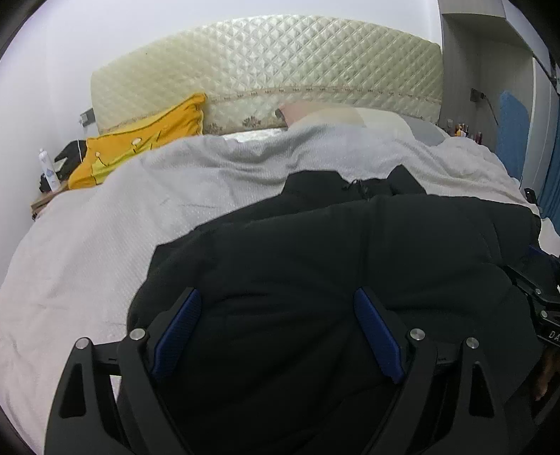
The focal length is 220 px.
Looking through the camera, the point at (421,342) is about 0.063 meters away.
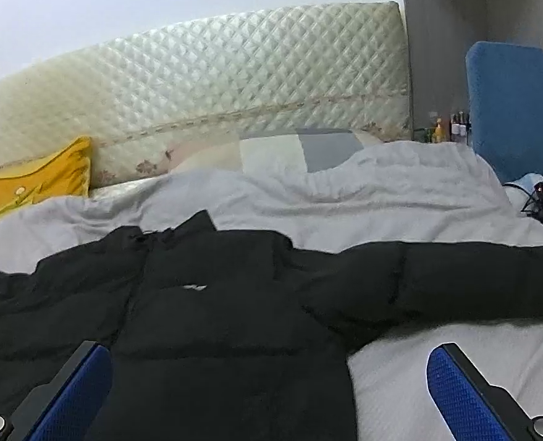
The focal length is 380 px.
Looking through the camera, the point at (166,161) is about 1.262 meters away.
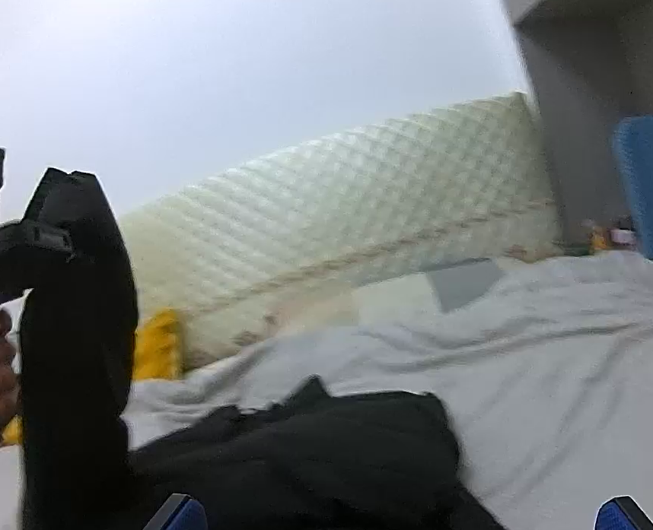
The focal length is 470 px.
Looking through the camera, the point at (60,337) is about 0.341 meters away.
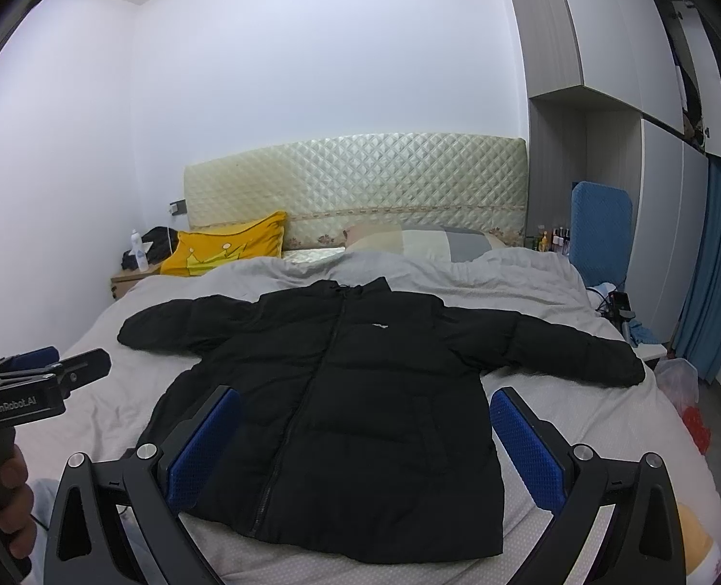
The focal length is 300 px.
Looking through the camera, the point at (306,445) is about 0.331 meters away.
